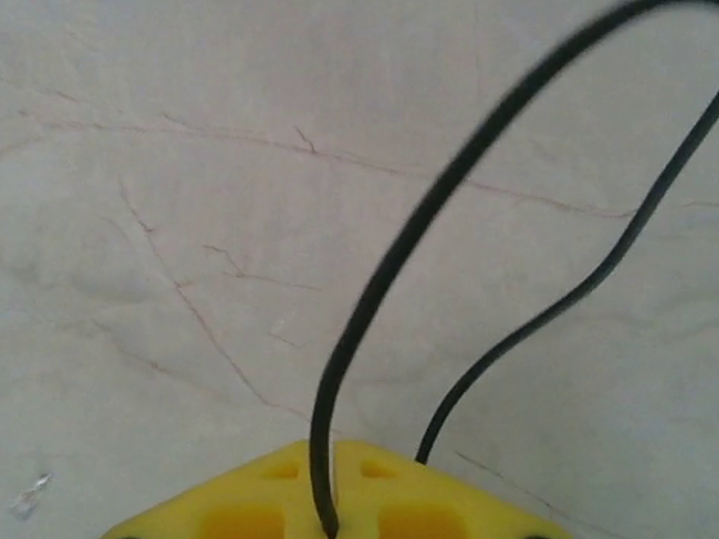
Question: Looking at this photo, what's the depth of the point at (358, 34)?
Answer: 12.6cm.

Question: How distant is the table seen at (71, 184) from the point at (58, 486)?
Answer: 6.5cm.

Question: Any idea how far the point at (623, 69) is from the point at (438, 242)?
Answer: 4.7cm.

Question: the depth at the table seen at (71, 184)?
Answer: 13.3cm.

Question: Guess how far the point at (343, 437) is from the lens.
Answer: 11.0cm.

